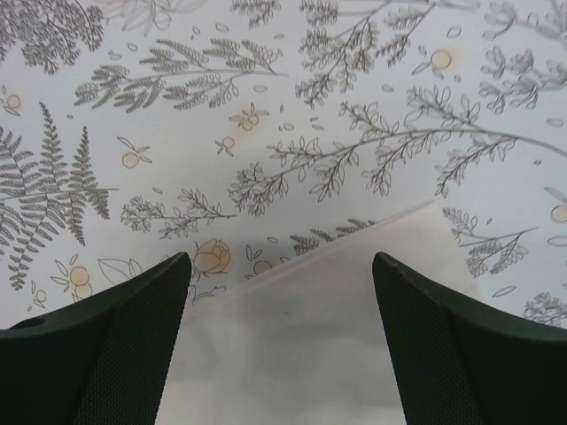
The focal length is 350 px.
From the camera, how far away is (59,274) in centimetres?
18.2

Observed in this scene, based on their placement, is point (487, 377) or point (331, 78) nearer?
point (487, 377)

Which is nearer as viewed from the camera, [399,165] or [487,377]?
[487,377]

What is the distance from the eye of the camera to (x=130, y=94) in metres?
0.177

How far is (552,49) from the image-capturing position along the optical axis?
157 millimetres

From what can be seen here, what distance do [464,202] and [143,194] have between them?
0.157 m

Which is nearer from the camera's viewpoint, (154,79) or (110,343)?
(110,343)

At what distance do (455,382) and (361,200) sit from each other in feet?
0.326

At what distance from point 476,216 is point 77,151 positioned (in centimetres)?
20.1

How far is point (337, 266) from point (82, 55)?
17.0 centimetres

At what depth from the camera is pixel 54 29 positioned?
0.181m

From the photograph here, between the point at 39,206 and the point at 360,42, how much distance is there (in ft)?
0.605

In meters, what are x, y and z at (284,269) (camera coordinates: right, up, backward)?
(0.000, -0.026, -0.170)

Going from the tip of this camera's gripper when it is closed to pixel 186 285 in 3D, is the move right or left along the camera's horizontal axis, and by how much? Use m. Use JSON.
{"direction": "left", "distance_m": 0.038}

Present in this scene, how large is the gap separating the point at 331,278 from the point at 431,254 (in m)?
0.048

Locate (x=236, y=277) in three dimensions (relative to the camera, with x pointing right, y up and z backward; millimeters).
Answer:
(-24, -30, -172)

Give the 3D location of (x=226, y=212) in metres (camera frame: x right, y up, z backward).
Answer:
(-0.028, 0.002, -0.173)

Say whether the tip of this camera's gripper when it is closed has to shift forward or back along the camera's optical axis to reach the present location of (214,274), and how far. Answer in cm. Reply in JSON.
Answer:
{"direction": "forward", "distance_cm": 2.4}

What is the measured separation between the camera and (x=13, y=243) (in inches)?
7.25

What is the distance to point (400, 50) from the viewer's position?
164 millimetres

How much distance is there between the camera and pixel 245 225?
17.2 cm

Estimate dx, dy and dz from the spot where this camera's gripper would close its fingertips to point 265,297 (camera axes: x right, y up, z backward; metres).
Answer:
(-0.008, -0.021, -0.022)

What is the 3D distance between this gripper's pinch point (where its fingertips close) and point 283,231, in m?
0.024

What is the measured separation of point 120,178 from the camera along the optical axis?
0.584 feet

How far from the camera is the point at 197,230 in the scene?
174 mm
